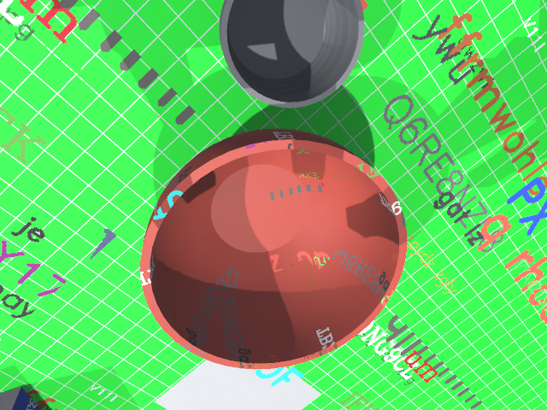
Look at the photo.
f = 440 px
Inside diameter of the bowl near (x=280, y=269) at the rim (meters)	0.080
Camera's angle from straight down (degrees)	28
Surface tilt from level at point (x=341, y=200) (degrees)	49
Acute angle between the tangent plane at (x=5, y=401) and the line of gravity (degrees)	0
